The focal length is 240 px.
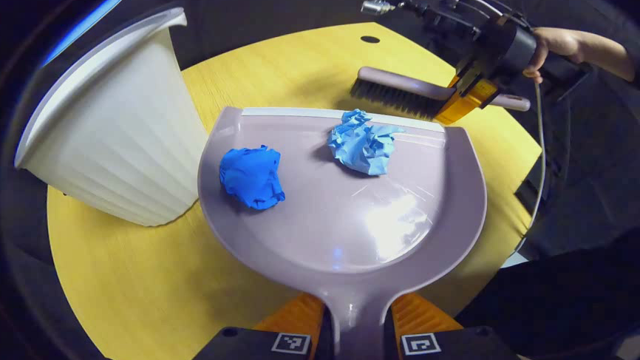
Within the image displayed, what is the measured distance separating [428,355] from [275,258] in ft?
0.341

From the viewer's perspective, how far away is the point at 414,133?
0.172 metres

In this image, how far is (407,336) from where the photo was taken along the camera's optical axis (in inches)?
2.55

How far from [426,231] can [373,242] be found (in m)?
0.039

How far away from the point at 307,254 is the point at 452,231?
0.095 meters

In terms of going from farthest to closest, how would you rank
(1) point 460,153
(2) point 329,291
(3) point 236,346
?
(1) point 460,153 → (2) point 329,291 → (3) point 236,346

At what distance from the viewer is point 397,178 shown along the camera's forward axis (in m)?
0.162

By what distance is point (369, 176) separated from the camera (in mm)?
162

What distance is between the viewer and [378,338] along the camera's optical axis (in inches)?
3.27

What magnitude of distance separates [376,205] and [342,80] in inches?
10.53

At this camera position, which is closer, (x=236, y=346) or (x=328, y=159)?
(x=236, y=346)

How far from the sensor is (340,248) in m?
0.143

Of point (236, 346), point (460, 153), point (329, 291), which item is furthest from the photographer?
point (460, 153)

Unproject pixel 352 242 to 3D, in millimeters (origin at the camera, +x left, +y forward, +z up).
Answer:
(-20, 144, -45)

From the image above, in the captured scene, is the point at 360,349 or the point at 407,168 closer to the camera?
the point at 360,349

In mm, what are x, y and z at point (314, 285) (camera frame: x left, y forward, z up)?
(5, 116, -64)

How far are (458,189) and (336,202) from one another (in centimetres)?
8.9

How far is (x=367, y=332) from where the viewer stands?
89 millimetres

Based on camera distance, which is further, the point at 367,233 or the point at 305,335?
the point at 367,233

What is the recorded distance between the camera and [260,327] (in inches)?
3.30

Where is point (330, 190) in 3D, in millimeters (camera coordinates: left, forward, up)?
(-7, 159, -8)

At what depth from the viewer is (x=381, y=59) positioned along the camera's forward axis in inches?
14.70

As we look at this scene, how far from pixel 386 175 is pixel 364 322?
11.1cm
